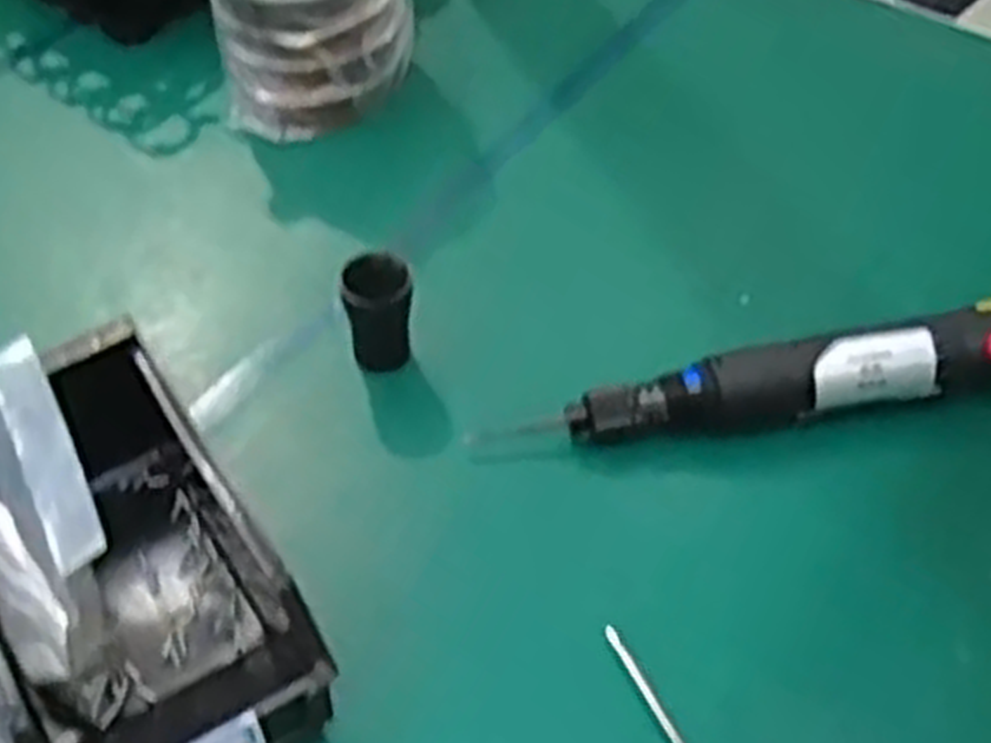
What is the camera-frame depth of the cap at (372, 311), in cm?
57.1
